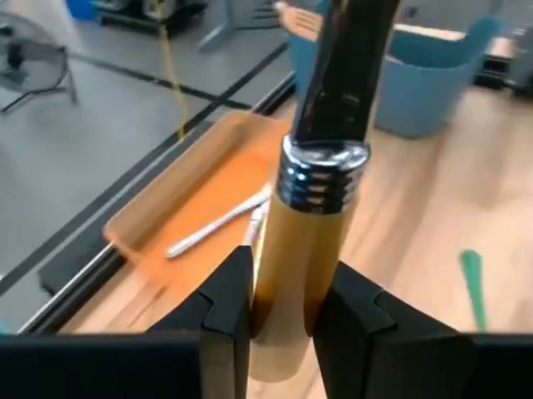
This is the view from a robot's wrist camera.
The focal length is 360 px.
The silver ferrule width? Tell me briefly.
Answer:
Best guess: 1.3cm.
